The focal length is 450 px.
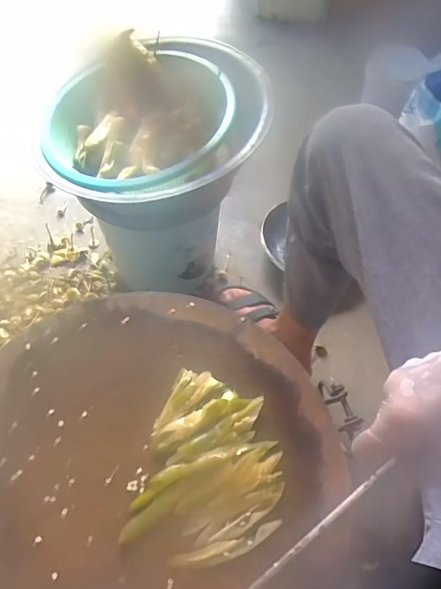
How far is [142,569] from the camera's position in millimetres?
341

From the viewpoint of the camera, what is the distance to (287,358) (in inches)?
17.01

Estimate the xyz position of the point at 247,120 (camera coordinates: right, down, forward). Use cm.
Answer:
(4.4, -27.9, 71.8)

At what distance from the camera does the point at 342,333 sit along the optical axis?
87.0 cm

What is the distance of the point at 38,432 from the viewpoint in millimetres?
388

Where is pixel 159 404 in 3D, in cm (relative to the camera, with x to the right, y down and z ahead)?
(-5.6, 10.0, 40.8)

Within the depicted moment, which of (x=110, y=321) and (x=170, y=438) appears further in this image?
(x=110, y=321)

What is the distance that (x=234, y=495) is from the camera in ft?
1.175

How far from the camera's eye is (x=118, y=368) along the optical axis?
0.425 m

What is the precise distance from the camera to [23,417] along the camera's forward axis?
0.397m

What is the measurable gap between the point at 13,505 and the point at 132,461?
0.098 metres

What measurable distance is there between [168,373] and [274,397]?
0.332 feet

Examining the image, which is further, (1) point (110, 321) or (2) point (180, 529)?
(1) point (110, 321)

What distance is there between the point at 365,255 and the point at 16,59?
1.650 metres

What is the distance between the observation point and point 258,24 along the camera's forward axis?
4.235 ft

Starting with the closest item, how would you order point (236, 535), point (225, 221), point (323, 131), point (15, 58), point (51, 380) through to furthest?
point (236, 535), point (51, 380), point (323, 131), point (225, 221), point (15, 58)

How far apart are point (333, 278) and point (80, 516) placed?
38.8 centimetres

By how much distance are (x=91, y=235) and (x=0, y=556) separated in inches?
27.53

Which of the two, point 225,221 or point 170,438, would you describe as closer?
point 170,438

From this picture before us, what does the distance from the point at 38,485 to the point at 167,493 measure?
108mm

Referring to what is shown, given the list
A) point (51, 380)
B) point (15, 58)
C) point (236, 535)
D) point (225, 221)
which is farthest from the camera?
point (15, 58)

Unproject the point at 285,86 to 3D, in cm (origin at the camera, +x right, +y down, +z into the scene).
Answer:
(20.8, -66.8, 144.0)

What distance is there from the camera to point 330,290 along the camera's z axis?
1.934 ft
